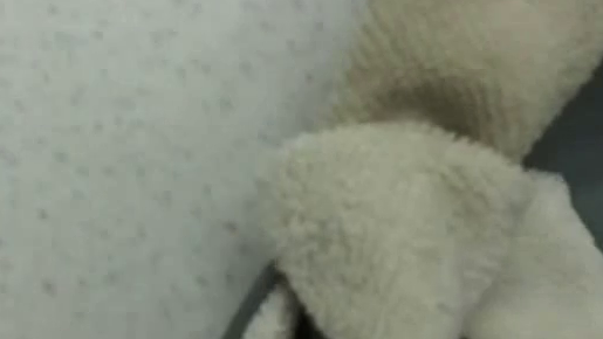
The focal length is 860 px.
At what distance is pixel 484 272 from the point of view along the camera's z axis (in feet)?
0.493

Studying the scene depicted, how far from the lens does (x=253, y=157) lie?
0.615ft

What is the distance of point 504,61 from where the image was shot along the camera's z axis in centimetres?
15.7

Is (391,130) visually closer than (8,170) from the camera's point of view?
Yes

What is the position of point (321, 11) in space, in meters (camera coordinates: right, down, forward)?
(0.004, -0.034, 0.189)

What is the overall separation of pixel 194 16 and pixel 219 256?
2.04 inches

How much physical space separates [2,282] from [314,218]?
76mm

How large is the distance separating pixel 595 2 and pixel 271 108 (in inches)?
2.59

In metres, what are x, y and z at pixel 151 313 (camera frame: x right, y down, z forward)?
(-0.033, 0.032, 0.185)

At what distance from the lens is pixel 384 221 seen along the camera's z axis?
0.141 metres

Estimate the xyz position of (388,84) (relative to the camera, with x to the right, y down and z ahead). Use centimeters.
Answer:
(1.5, -1.5, 15.9)

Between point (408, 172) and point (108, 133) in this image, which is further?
point (108, 133)

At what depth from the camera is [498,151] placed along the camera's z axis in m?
0.162

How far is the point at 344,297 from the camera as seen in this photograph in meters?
0.137

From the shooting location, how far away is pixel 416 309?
136 mm

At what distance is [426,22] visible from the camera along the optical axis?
0.157 meters

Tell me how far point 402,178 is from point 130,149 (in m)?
0.064

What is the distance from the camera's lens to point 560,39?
16.0 centimetres

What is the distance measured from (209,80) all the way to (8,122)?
0.043 m

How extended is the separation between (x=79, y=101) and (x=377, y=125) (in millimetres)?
65

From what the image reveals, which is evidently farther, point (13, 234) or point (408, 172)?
point (13, 234)
